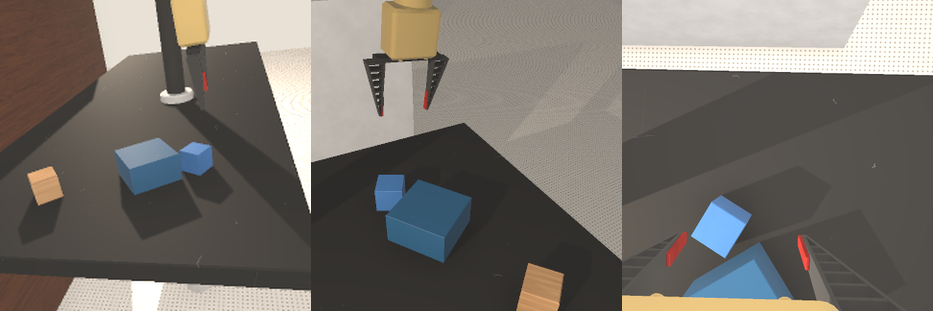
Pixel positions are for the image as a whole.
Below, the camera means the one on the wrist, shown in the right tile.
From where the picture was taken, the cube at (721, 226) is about 10 in away.
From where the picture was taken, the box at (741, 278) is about 10 in away.
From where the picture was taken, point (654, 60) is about 39 in away.
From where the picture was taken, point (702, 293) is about 10 in away.
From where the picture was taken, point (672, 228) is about 11 in away.
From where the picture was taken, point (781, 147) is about 11 in away.
